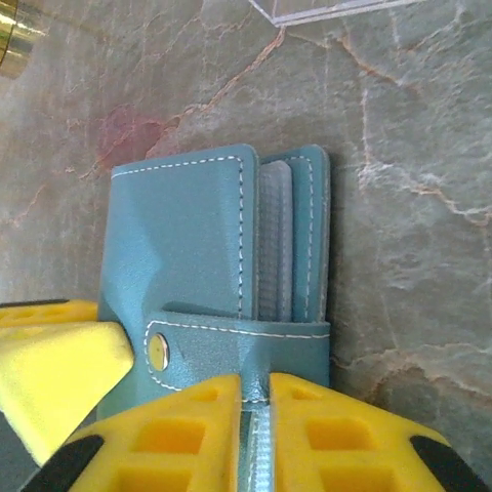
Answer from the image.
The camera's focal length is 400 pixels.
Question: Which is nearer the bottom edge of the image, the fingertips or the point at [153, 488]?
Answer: The point at [153, 488]

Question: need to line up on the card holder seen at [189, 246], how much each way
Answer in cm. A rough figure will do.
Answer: Left by 2 cm / up by 3 cm

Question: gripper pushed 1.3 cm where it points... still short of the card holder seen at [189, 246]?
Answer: Yes

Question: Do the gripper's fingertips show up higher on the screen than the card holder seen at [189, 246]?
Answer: No

